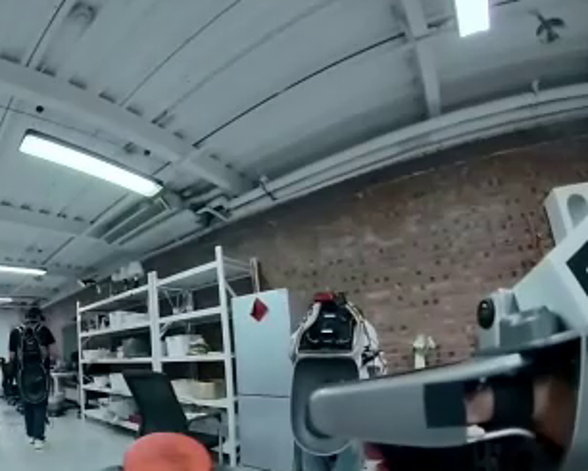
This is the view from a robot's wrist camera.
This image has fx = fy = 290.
Question: Estimate the distance between the camera and the spot at pixel [73, 204]. (in metres)
Answer: 2.83 metres

Question: Any idea how far the spot at pixel [152, 300] is from the spot at pixel [31, 243], in metres?
Answer: 2.42 metres

Question: How far back from the lens is the spot at pixel [389, 356], in metres?
Answer: 2.48 metres

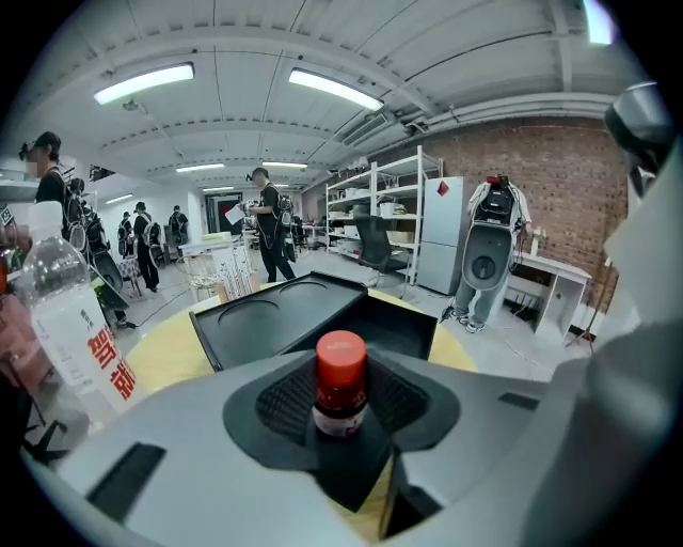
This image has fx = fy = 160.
Question: Estimate the distance between the camera and the spot at pixel [223, 160]. (in metres)
Answer: 3.35 metres

Question: Any idea how far the spot at pixel [223, 160] is from the spot at pixel [322, 153], in metres?
Answer: 2.81 metres

Question: How far back from the lens is the spot at pixel [438, 208], in metres?
Answer: 1.82 metres

